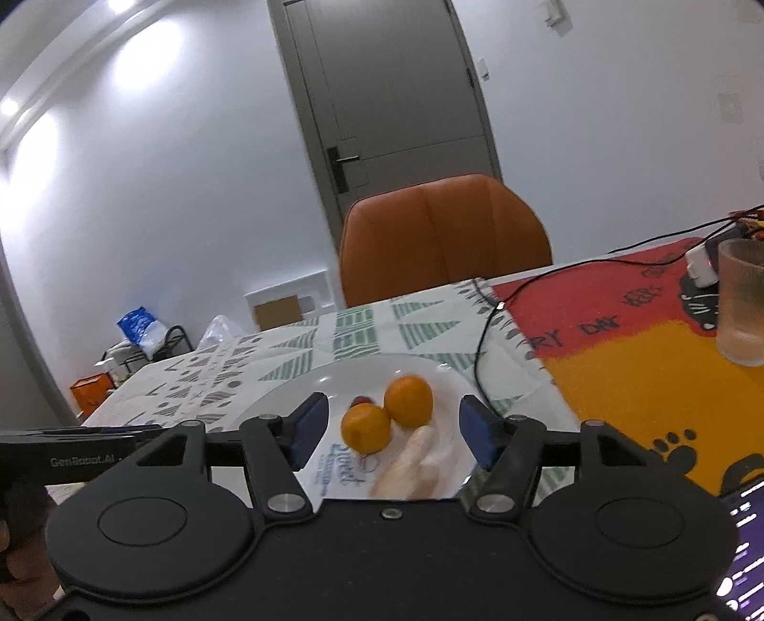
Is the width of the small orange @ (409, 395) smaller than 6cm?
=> Yes
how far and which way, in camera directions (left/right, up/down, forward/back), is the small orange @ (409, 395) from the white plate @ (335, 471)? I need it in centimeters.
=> right 5.6, then up 5.8, then forward 0.9
